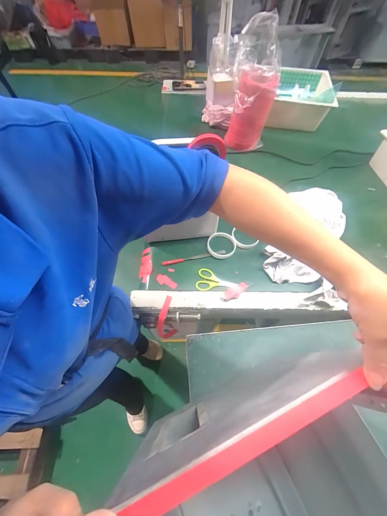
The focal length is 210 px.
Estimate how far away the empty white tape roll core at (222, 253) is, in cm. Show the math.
Edge pixels: (206, 245), (236, 245)
Actual size across the view ≈ 8.9 cm
Apparent size = 236 − 206 = 30 px
Depth = focal length × actual size ÷ apparent size = 210 × 8.9 ÷ 30 = 62.3 cm
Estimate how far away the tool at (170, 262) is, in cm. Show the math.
Edge pixels: (161, 263), (232, 254)
Actual size across the view ≈ 20.4 cm
Apparent size = √((232 − 161)² + (263 − 254)²) = 72 px
Depth = focal length × actual size ÷ apparent size = 210 × 20.4 ÷ 72 = 59.5 cm
